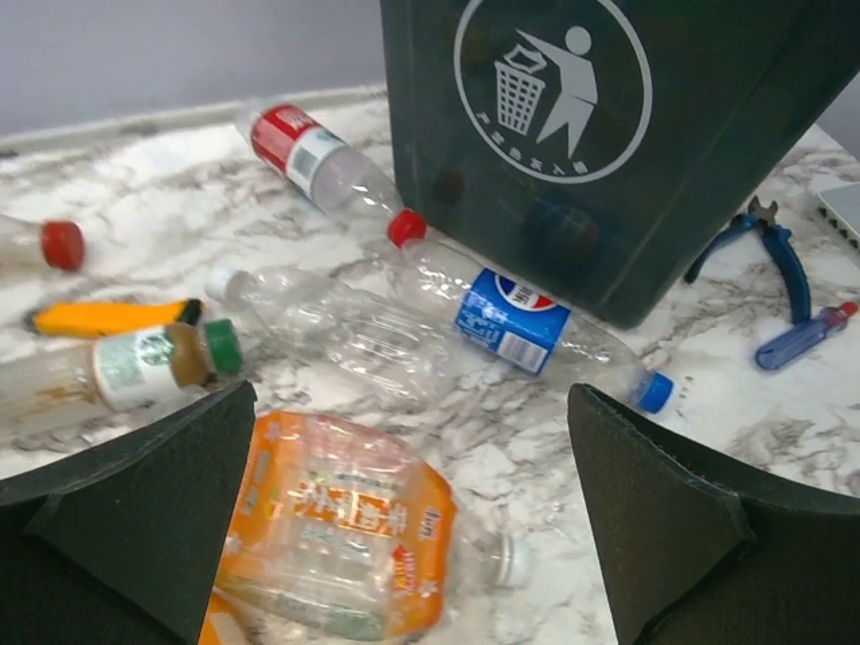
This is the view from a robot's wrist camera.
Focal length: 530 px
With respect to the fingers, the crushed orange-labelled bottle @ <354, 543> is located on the left.
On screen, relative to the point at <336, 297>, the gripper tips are lower.
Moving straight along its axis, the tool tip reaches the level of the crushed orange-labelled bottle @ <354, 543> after 0.021 m.
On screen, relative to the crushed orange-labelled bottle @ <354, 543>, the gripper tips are higher.
